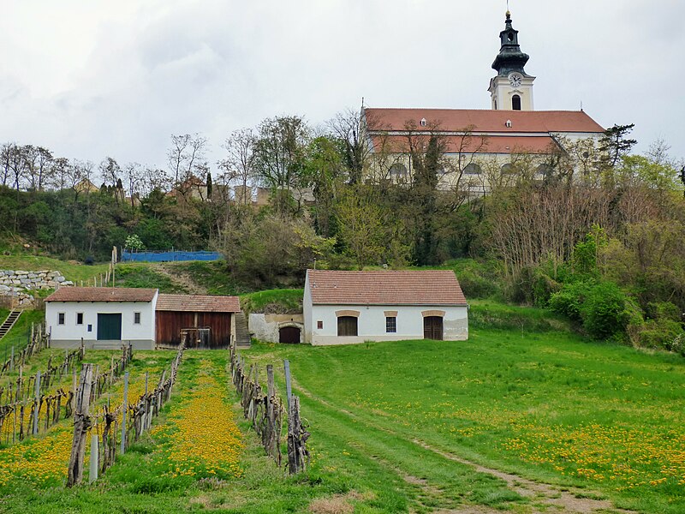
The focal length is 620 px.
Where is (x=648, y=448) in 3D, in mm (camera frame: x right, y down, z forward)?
(6472, 4046, 13086)

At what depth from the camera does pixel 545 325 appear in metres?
38.2

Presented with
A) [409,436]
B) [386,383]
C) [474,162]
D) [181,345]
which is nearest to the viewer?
[409,436]

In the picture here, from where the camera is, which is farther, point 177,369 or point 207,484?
point 177,369

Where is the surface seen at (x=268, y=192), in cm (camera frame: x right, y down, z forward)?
(-774, -676, 6469)

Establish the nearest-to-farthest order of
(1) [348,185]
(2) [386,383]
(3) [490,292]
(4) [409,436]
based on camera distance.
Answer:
(4) [409,436]
(2) [386,383]
(3) [490,292]
(1) [348,185]

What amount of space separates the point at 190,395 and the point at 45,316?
17.7 meters

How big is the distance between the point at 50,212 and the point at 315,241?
26.4 m

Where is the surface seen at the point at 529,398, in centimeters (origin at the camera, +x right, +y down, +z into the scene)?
(622, 471, 2056)

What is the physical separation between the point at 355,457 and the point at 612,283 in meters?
27.6

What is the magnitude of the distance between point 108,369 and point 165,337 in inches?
343

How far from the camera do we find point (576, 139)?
240ft

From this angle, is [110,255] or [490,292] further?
[110,255]

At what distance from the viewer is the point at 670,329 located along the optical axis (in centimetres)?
3186

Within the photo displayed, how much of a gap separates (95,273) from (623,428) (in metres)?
41.2

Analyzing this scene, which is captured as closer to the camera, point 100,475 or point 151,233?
point 100,475

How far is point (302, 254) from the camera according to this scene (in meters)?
47.6

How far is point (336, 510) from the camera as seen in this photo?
873cm

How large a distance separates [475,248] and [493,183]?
23.3ft

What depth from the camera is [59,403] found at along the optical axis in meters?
17.3

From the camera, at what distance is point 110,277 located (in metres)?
47.1

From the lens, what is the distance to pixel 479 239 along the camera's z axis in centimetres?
5291

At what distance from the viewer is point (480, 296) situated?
4531cm
